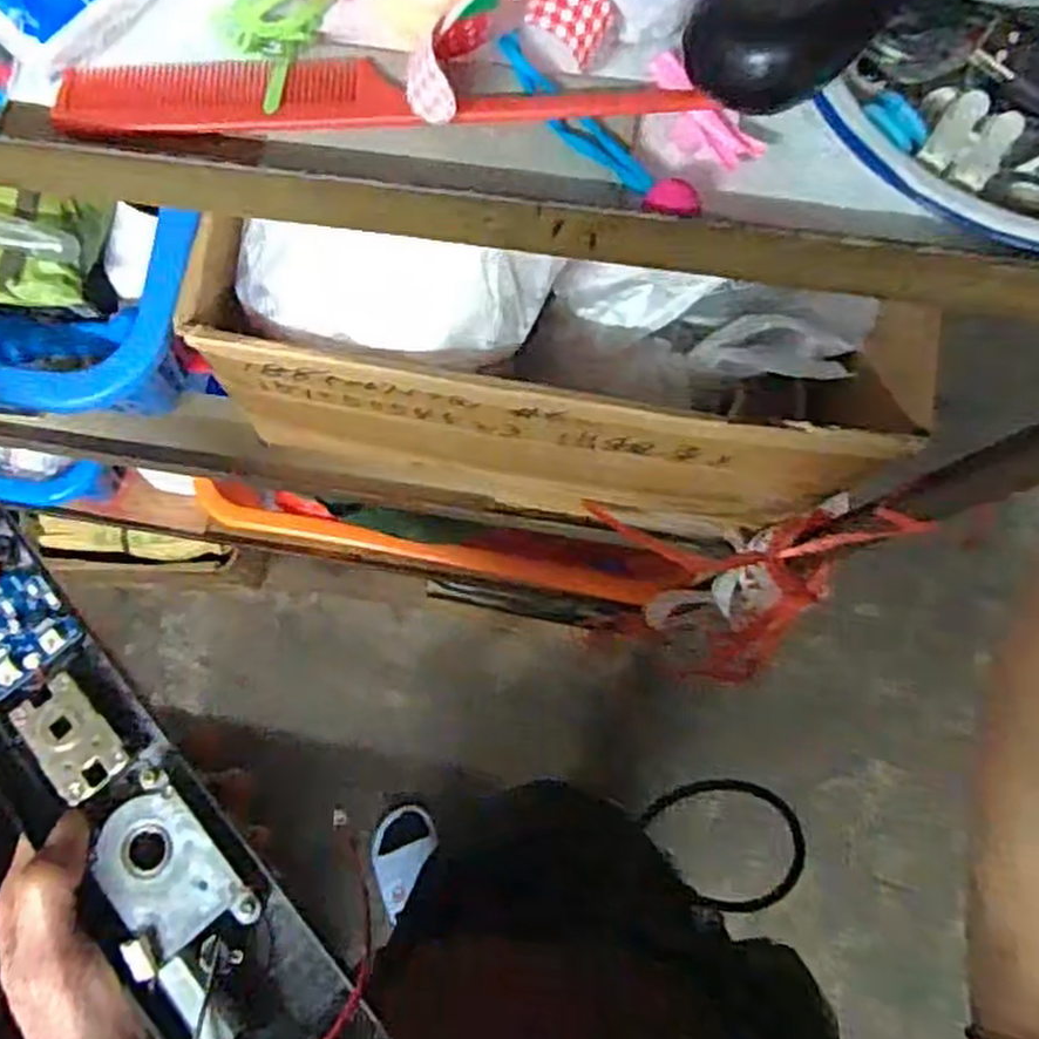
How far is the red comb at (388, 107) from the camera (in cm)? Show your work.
Endpoints: (51, 111), (697, 91)
Physical span ≈ 18.7 cm
Apparent span = √((697 - 51)² + (111 - 91)²) = 646 px
Focal length ≈ 880 px
Distance from the camera = focal length · physical span / apparent span = 880 · 18.7 / 646 = 25.5 cm
